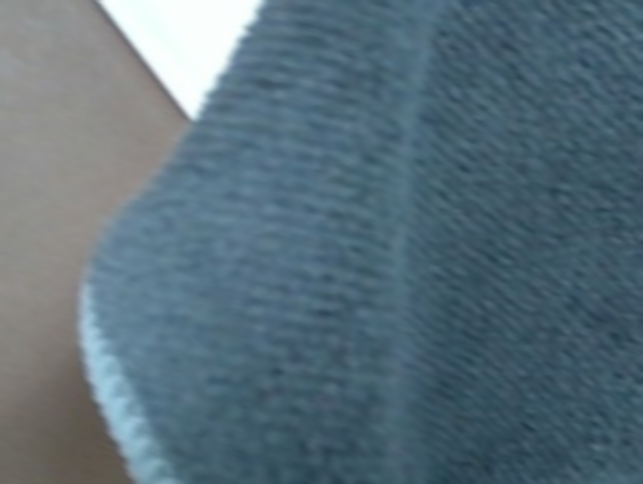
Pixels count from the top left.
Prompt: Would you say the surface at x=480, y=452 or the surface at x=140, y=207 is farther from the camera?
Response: the surface at x=480, y=452

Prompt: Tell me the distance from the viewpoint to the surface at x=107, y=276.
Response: ~4.6in

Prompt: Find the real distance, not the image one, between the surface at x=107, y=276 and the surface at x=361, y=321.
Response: ~1.2in

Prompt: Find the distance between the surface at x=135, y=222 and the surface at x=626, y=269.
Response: ~2.6in

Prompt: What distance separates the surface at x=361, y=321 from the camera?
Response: ~4.3in

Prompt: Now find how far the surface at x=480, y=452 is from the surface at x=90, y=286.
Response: ~2.3in

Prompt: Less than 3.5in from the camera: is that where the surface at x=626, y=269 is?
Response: no

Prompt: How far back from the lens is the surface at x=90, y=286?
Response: ~4.8in

